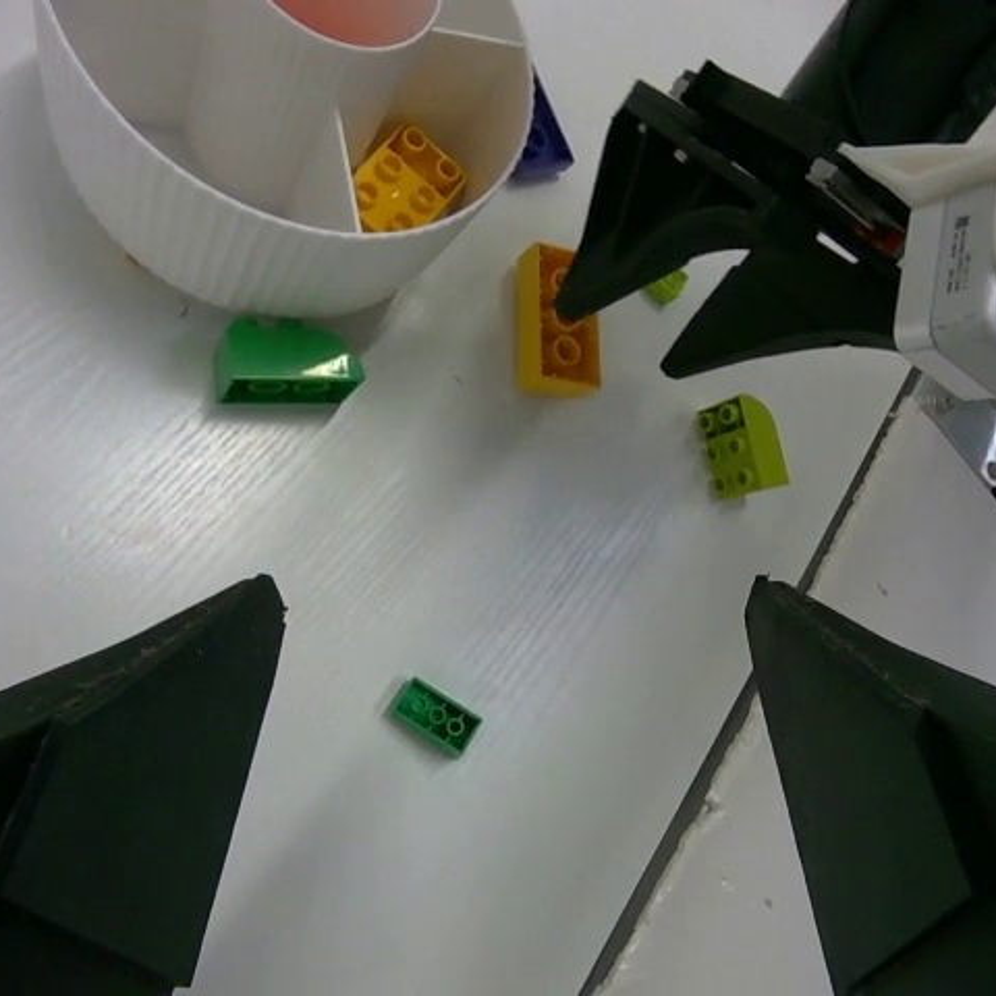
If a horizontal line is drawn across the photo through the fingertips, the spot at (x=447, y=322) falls above it.
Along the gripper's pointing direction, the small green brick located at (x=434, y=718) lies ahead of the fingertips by 5.4 centimeters.
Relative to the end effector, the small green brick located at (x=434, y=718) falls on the left.
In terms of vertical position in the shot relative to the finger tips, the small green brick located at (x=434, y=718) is further down.
